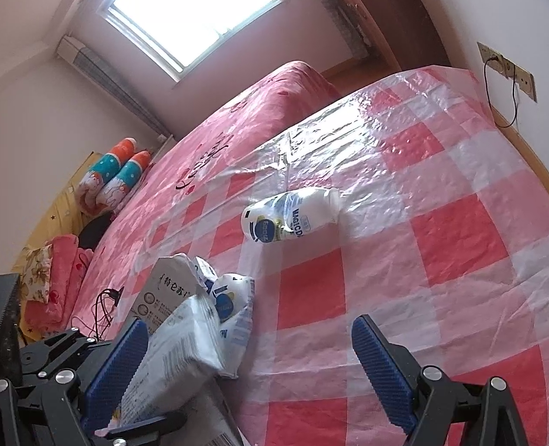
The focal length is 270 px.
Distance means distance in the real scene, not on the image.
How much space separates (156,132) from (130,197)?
126.1 centimetres

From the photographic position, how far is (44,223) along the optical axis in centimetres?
164.4

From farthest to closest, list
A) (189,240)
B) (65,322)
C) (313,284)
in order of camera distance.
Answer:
(65,322)
(189,240)
(313,284)

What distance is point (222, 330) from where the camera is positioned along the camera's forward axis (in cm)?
19.1

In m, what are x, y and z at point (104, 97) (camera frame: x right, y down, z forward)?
(-1.989, -1.579, 2.467)

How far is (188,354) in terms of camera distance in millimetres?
141

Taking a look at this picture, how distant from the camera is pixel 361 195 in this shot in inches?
8.64

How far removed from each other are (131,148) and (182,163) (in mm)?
1176

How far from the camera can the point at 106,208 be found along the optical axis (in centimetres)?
183.6

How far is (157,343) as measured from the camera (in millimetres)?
172

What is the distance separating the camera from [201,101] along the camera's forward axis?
2.567 m

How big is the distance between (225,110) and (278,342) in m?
1.593

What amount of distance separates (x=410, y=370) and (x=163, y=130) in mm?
3227

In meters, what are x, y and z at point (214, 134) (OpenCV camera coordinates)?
(-0.281, -0.429, 1.205)

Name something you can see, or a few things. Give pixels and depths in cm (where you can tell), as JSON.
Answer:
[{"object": "cable", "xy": [515, 102]}, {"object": "pink bed", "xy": [207, 151]}, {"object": "small white crumpled pack", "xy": [233, 302], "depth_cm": 21.2}, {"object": "pouch", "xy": [172, 363], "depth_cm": 14.4}]

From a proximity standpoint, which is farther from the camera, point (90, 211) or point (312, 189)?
point (90, 211)

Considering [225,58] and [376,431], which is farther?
[225,58]

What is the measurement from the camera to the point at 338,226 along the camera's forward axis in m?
0.216
